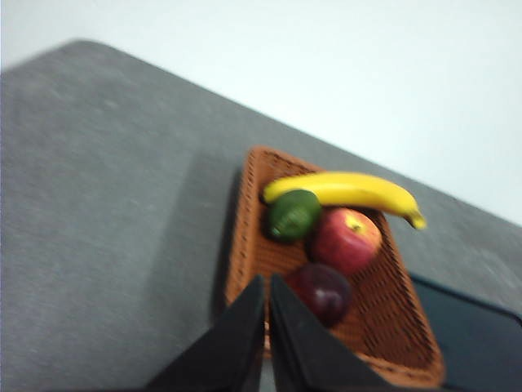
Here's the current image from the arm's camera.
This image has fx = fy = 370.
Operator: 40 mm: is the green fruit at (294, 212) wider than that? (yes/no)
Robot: yes
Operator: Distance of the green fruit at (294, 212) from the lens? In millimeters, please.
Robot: It's 400 mm away.
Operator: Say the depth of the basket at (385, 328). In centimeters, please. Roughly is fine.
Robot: 37 cm from the camera.
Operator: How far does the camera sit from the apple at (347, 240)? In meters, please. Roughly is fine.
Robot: Approximately 0.38 m.
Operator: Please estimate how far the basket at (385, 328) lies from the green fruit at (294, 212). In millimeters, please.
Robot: approx 146 mm
